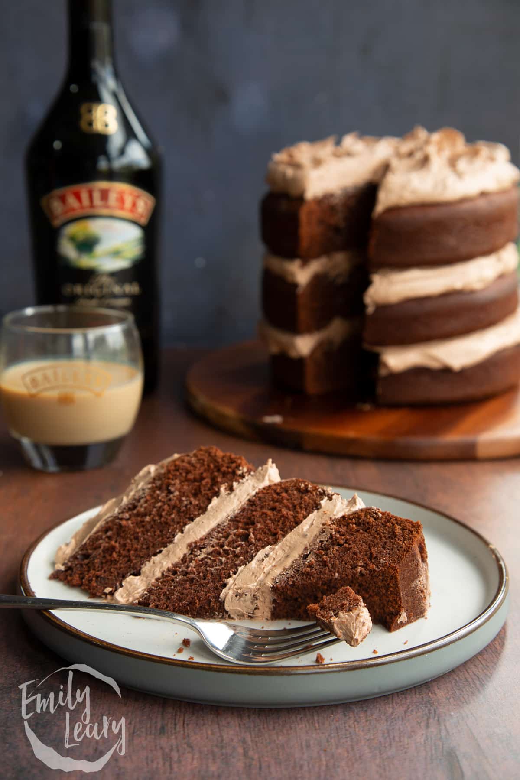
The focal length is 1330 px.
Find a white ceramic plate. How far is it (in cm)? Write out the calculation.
Location: (300, 675)
Opposite edges: (47, 644), (507, 609)
Size in pixels = sqrt((507 - 47)^2 + (644 - 609)^2) = 461 px
True size ≈ 19.5 cm
Depth = focal length * true size / size in pixels = 1330 * 19.5 / 461 = 56.3 cm
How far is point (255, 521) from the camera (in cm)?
62.8
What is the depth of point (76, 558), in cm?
63.2
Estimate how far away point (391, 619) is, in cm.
57.8
